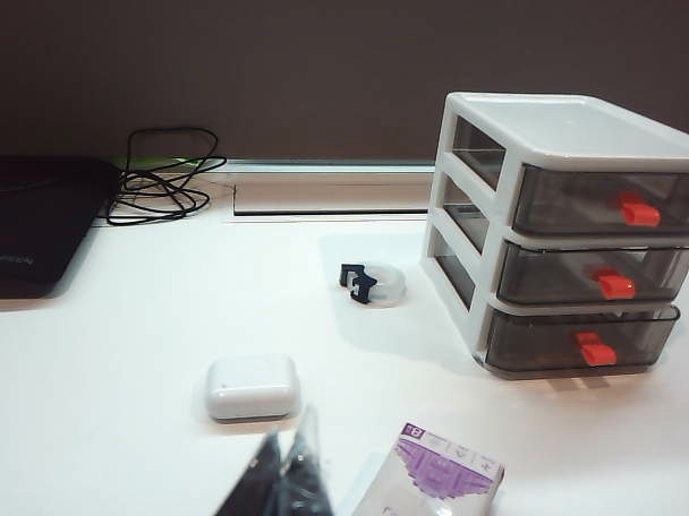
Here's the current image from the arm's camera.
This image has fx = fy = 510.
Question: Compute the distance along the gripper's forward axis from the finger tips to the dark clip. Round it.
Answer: 29 centimeters

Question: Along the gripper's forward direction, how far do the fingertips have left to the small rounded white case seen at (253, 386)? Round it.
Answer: 16 centimeters

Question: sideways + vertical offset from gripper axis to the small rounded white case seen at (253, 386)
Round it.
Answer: Left by 4 centimeters; down by 14 centimeters

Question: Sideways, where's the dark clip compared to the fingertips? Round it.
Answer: Right by 3 centimeters

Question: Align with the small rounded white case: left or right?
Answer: Left

